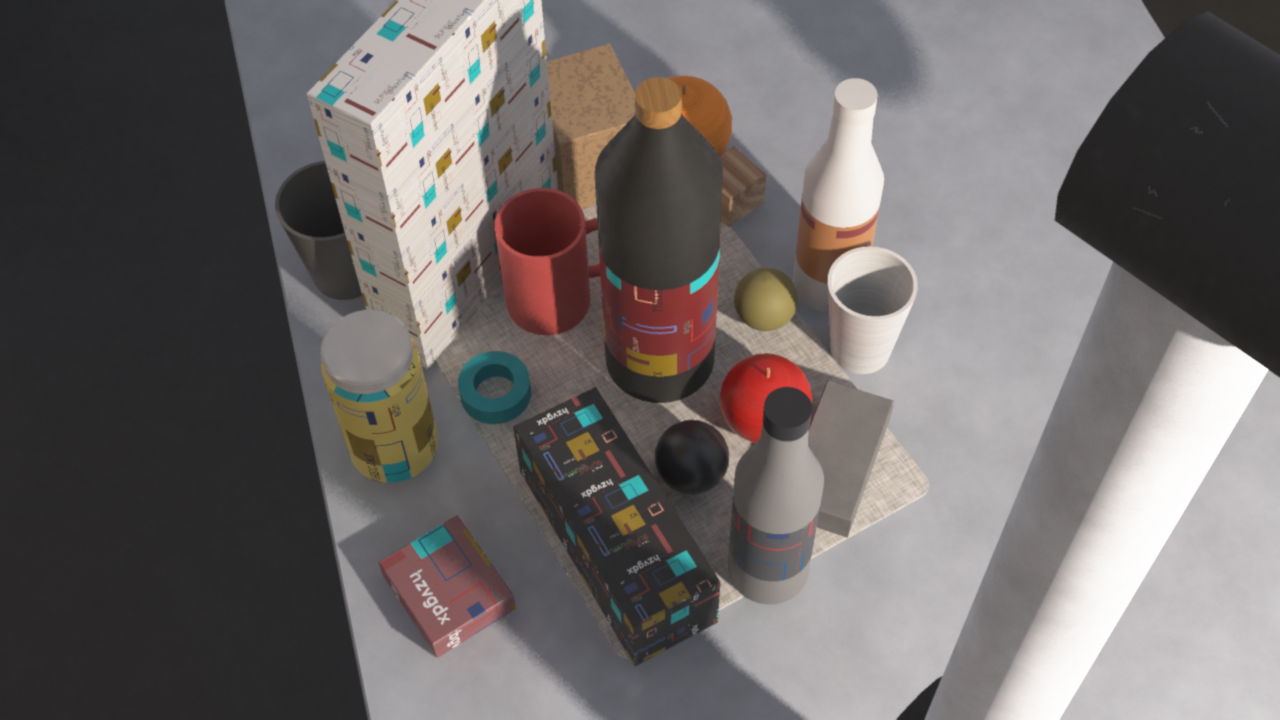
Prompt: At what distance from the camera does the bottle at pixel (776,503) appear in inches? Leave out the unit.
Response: 41.7

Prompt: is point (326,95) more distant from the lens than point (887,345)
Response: no

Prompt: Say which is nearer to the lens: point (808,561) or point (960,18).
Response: point (808,561)

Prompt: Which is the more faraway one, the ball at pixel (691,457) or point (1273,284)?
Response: ball at pixel (691,457)

